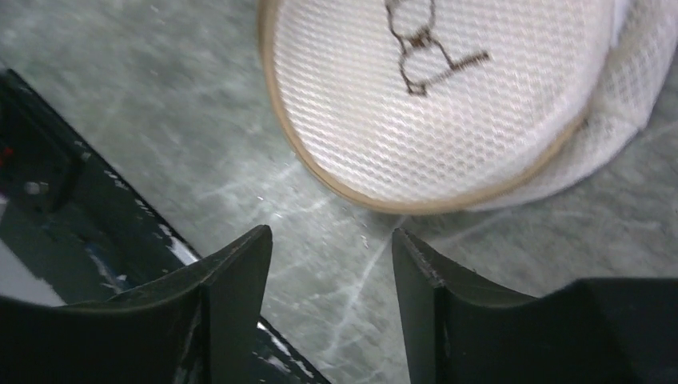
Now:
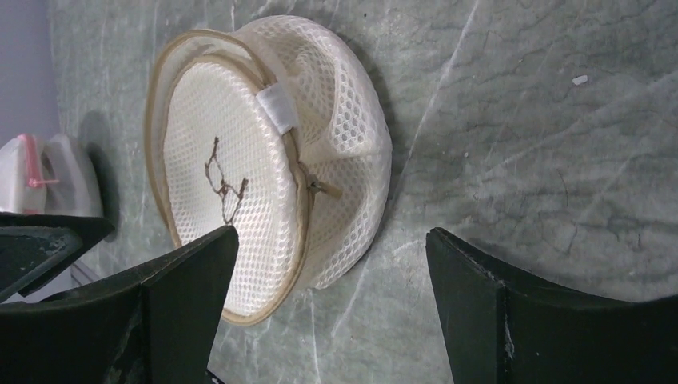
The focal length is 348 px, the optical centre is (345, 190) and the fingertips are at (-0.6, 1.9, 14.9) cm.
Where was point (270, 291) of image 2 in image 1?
[432, 194]
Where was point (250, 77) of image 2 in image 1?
out of view
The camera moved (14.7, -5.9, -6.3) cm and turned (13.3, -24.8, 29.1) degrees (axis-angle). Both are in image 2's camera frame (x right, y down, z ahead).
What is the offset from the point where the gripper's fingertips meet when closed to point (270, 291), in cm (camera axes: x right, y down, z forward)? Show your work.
Same point in image 1: (432, 194)
Lens distortion: small
With the camera's turn undone = (432, 194) rotated by (-13.3, 24.8, -29.1) degrees = (632, 185)
Parallax in x = 632 - 270 = 362 px
Pixels from centre = 632 - 345 = 287 px
Depth = (focal length · move right - pixels from centre · move ahead) / parallax = (348 · 14.7 - 287 · (-6.3)) / 362 = (5115.6 - (-1808.1)) / 362 = 6923.7 / 362 = 19.1 cm
Right of the camera = (x - centre x) · depth / focal length = (270 - 345) · 19.1 / 348 = -4.1 cm
Down from the camera = (y - centre y) · depth / focal length = (291 - 190) · 19.1 / 348 = 5.5 cm
From the fingertips = (right, down, depth) - fingertips = (-4.1, 5.5, 19.1) - (-0.6, 1.9, 14.9) = (-3.5, 3.6, 4.2) cm
Between the fingers? no
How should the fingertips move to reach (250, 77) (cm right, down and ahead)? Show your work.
Same point in image 1: out of view, so can't triangulate
Depth ≈ 17.0 cm
Right of the camera = (x - centre x) · depth / focal length = (250 - 345) · 17.0 / 348 = -4.6 cm
Down from the camera = (y - centre y) · depth / focal length = (77 - 190) · 17.0 / 348 = -5.5 cm
From the fingertips = (right, down, depth) - fingertips = (-4.6, -5.5, 17.0) - (-0.6, 1.9, 14.9) = (-4.0, -7.4, 2.1) cm
Between the fingers? no
